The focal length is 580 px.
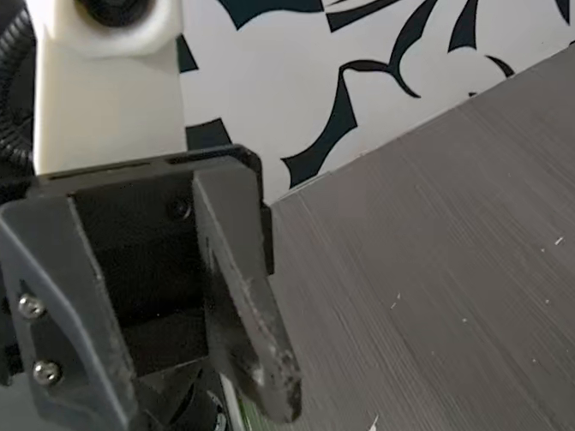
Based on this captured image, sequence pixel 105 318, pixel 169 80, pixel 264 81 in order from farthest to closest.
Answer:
pixel 264 81 → pixel 169 80 → pixel 105 318

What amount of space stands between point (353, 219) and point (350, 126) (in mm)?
177

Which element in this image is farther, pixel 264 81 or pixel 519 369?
pixel 264 81

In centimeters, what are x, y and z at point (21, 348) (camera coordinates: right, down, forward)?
(-8.1, 3.8, 17.8)

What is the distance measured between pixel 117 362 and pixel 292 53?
60.6 centimetres

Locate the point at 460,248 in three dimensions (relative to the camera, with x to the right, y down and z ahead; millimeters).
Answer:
(174, 32, 574)

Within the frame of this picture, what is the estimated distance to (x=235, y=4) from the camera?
2.136 feet

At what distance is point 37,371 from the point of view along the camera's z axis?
0.574ft

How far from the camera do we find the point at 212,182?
18.6 cm

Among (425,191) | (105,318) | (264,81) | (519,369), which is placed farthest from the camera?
(264,81)

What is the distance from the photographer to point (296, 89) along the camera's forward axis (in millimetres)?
730

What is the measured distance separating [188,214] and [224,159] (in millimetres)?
22

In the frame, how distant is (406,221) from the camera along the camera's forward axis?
2.051 ft

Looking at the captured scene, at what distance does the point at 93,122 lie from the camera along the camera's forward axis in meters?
0.18

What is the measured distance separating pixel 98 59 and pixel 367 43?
1.963 feet

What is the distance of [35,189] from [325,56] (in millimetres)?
581

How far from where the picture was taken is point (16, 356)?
0.636 feet

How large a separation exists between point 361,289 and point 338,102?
27.3 centimetres

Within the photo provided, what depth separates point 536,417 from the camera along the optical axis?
0.44 metres

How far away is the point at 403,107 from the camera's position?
31.17 inches

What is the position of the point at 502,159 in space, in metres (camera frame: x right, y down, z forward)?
(0.240, -0.057, 0.636)
